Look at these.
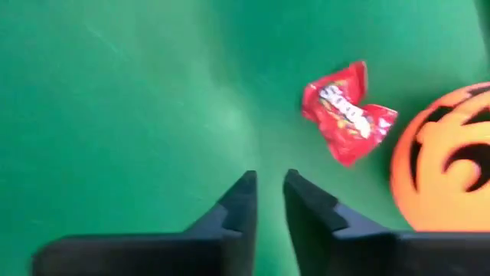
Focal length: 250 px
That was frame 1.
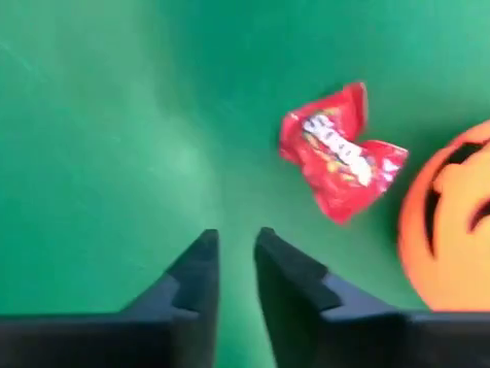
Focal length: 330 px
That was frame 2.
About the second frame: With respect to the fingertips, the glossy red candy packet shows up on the right side of the frame.
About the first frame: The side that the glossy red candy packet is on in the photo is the right.
